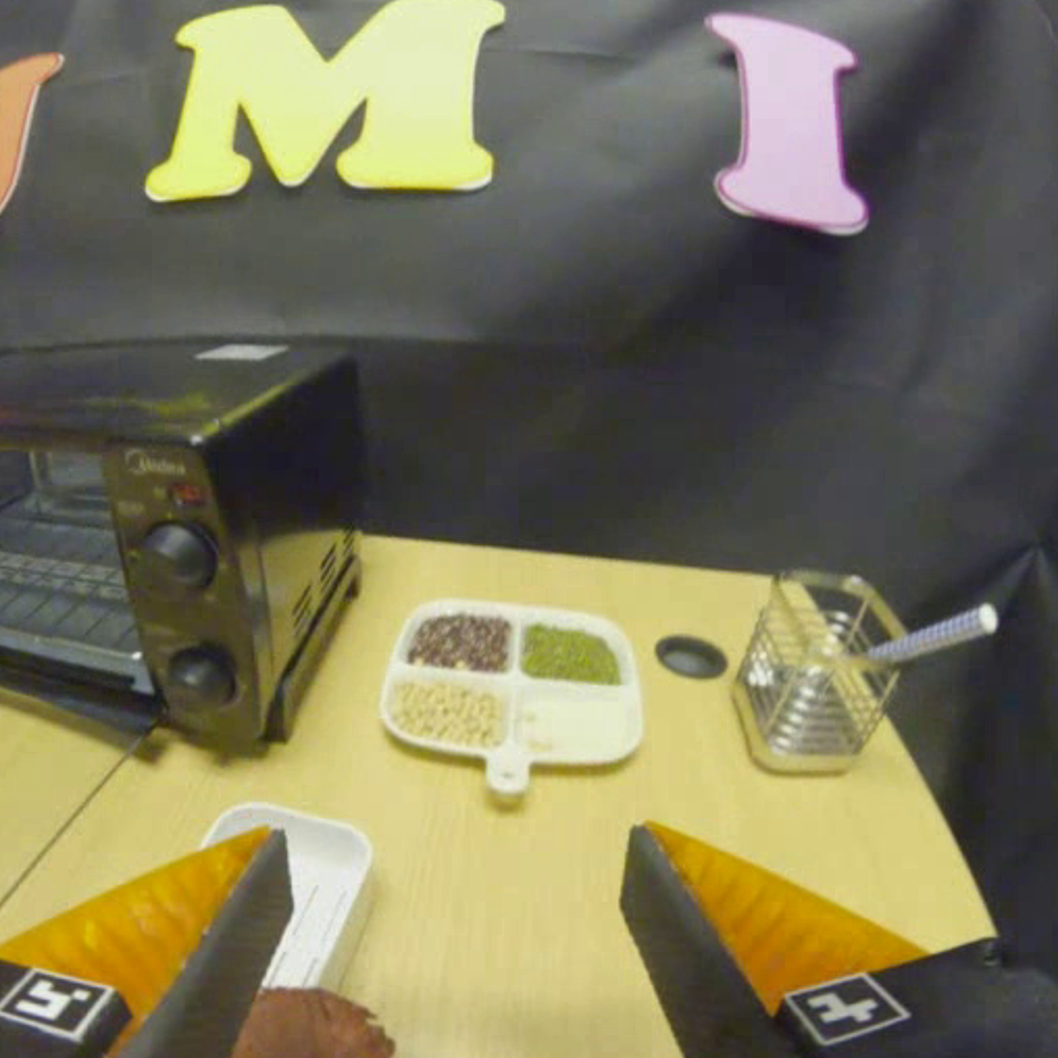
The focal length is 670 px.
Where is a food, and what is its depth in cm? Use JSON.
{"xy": [446, 711], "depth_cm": 38.0}
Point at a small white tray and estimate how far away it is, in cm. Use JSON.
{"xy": [567, 721], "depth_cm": 37.9}
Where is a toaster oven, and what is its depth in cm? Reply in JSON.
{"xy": [86, 509], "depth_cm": 52.3}
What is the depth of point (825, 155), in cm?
44.7
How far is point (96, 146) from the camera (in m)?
0.489
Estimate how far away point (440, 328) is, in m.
0.589
